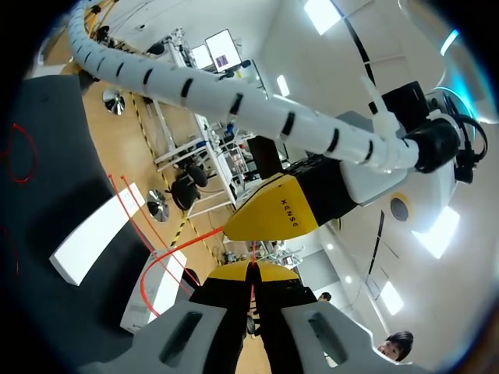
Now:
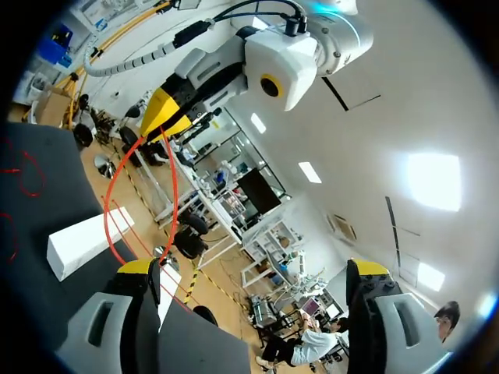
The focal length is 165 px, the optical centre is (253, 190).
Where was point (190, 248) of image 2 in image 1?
[185, 199]
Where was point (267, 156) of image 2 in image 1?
hidden
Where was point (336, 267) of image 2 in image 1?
[312, 248]
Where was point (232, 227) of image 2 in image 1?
[231, 185]
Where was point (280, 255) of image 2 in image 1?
hidden
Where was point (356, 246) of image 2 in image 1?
[338, 237]
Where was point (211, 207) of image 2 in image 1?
[215, 161]
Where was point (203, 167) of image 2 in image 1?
hidden
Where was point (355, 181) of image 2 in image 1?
hidden
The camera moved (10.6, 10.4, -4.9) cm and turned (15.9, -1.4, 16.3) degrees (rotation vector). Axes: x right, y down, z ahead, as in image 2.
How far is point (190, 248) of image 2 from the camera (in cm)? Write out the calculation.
Match in image 1: (185, 199)
Lens distortion: too large to triangulate
Depth ~ 154.0 cm
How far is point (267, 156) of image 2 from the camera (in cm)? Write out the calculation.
Match in image 1: hidden, so can't triangulate
Depth ~ 543.2 cm
